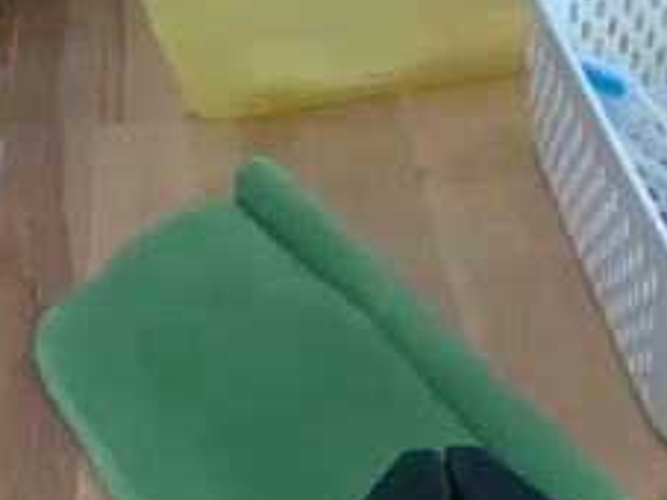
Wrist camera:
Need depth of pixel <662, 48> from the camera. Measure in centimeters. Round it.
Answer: ~39 centimeters
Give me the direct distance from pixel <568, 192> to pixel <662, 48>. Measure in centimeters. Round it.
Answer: ~10 centimeters
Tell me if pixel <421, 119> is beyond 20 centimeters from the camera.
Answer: Yes
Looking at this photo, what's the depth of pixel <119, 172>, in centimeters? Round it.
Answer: ~41 centimeters
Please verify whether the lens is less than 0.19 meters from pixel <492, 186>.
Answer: No
